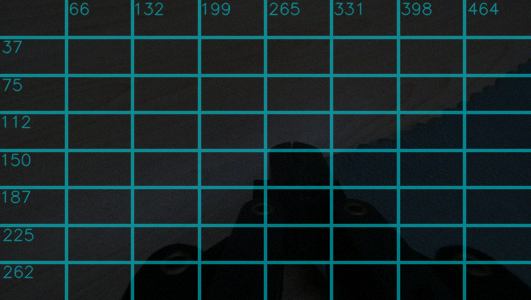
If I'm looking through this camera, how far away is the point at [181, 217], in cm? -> 11.7
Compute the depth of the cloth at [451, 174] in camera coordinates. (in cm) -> 14.3
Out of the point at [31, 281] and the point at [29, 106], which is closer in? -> point at [31, 281]
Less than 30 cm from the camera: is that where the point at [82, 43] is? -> yes
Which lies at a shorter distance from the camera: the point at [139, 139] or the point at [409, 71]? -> point at [139, 139]
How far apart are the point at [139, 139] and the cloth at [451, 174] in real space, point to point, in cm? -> 16.0
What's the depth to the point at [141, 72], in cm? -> 14.8
